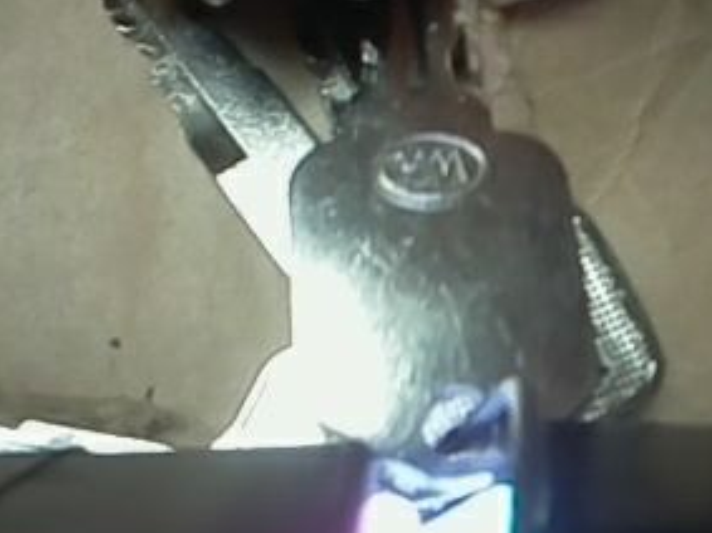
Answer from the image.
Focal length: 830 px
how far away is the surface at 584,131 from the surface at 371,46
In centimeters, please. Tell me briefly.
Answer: I get 2.0 cm.
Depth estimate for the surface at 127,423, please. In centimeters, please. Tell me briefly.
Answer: It's roughly 7.1 cm from the lens.
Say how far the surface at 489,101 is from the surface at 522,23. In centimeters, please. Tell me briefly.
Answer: Looks like 0.8 cm.
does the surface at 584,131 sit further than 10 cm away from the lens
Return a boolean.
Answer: False
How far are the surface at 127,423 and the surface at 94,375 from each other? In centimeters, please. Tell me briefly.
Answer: It comes to 0.5 cm.
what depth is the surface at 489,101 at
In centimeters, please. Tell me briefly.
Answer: 7.1 cm, roughly.
